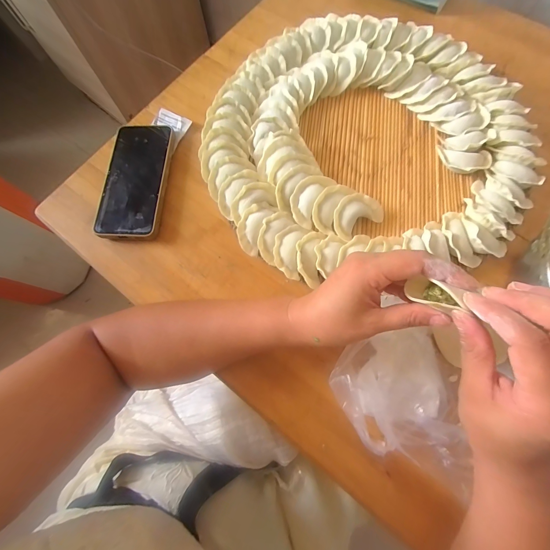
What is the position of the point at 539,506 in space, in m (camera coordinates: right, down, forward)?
(0.167, 0.146, 0.178)

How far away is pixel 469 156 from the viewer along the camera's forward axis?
12.91 inches

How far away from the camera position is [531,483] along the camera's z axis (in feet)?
0.58

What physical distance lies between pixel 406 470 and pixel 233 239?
29.8cm

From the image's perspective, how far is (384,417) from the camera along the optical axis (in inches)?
10.83

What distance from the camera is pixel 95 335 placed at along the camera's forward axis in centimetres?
26.4

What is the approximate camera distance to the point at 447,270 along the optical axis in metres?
0.19

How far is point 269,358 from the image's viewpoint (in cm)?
29.8

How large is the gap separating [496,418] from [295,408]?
0.17 metres

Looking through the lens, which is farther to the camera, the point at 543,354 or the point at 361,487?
the point at 361,487

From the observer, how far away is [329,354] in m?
0.31

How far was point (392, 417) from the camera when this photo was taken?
0.901ft

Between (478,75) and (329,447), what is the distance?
482 mm

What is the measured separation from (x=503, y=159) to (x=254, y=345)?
0.36 m

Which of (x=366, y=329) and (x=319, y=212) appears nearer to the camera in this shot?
(x=366, y=329)

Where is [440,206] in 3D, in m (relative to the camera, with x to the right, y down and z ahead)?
(0.196, -0.082, 0.335)

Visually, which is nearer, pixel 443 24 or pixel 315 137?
pixel 315 137

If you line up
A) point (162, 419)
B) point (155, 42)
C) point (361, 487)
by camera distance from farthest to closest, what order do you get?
point (155, 42) > point (162, 419) > point (361, 487)

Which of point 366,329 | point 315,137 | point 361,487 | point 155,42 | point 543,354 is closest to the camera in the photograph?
point 543,354

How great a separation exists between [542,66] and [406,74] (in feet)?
0.68

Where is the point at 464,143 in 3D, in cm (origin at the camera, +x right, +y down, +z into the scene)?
(22.7, -15.8, 33.8)

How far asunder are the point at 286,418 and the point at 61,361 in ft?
0.69

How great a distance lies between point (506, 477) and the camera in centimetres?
18.2
